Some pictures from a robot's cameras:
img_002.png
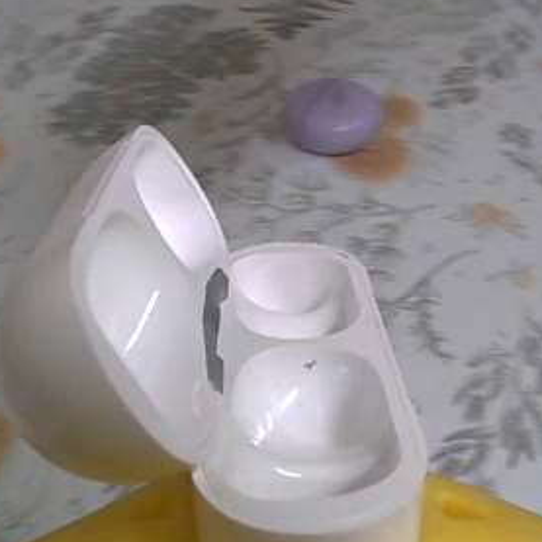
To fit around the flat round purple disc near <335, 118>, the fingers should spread 0.050 metres.
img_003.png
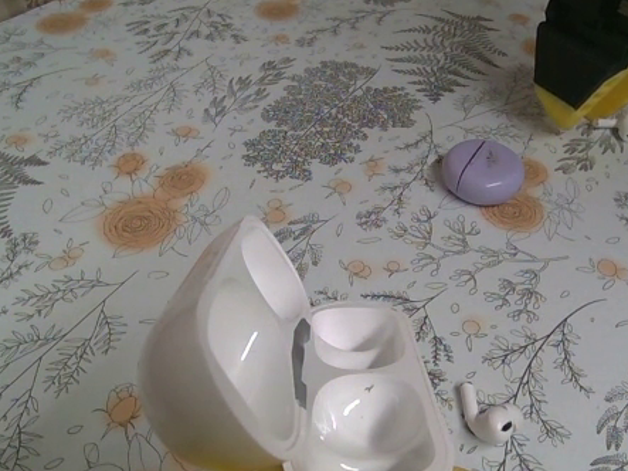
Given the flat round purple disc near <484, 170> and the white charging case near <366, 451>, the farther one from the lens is the flat round purple disc.
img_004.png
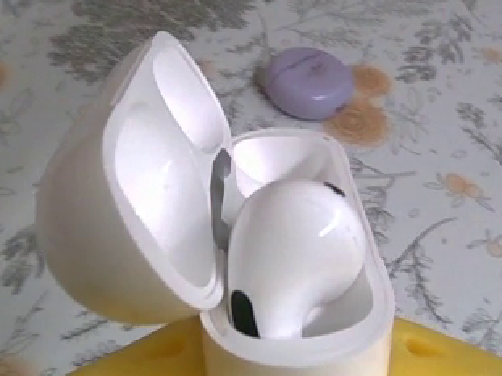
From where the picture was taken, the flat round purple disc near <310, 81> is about 0.341 metres away.
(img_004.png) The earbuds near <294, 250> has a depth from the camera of 0.068 metres.
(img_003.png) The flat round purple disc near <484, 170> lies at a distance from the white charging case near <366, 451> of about 0.280 metres.
